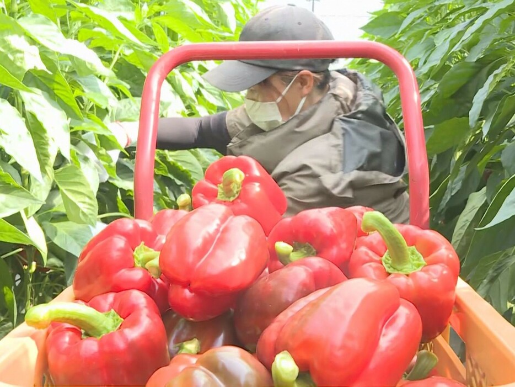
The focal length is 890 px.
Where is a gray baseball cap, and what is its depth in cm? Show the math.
Position in the image: (271, 31)
Edges: (212, 84), (318, 19)
Size in pixels = √((318 − 212)² + (84 − 19)²) = 124 px
True size ≈ 24.2 cm
Distance from the camera = focal length × true size ÷ size in pixels = 890 × 24.2 ÷ 124 = 173.7 cm
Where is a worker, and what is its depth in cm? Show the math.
Position in the image: (301, 125)
Edges: (209, 72), (405, 184)
Size in pixels = √((405 − 209)² + (184 − 72)²) = 226 px
True size ≈ 43.3 cm
Distance from the camera = focal length × true size ÷ size in pixels = 890 × 43.3 ÷ 226 = 170.5 cm
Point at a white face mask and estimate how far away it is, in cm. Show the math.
Position in the image: (269, 111)
Edges: (250, 118), (306, 96)
Size in pixels = √((306 − 250)² + (118 − 96)²) = 60 px
True size ≈ 12.0 cm
Distance from the camera = focal length × true size ÷ size in pixels = 890 × 12.0 ÷ 60 = 178.0 cm
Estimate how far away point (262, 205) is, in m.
1.32
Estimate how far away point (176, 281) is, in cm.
113.5
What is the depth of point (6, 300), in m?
1.40
